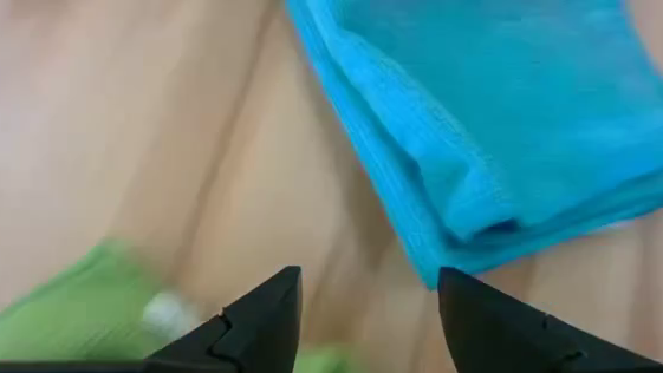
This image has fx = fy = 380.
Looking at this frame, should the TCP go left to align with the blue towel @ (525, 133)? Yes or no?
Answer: No.
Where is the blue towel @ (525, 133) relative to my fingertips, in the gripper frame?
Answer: Right by 7.2cm, then up by 3.2cm, then forward by 7.2cm.
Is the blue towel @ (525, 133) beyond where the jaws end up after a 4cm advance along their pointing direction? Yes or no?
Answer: Yes.
